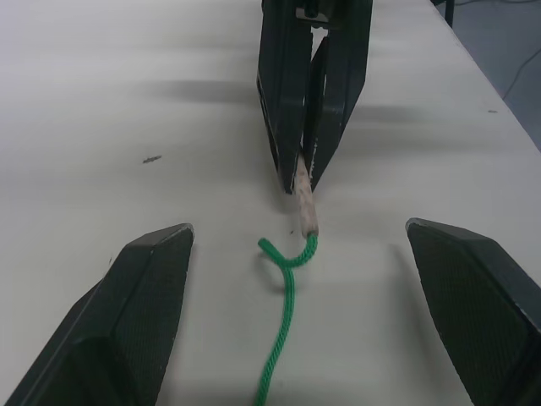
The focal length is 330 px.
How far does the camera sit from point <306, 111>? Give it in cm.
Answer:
11 centimetres, roughly.
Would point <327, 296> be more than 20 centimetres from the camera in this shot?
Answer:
No
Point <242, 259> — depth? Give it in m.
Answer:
Point <242, 259> sits about 0.11 metres away.
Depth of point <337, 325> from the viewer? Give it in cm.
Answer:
9 centimetres from the camera.
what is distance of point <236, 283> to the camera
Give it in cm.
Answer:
It's 10 centimetres away.
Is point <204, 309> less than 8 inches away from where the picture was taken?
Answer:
Yes
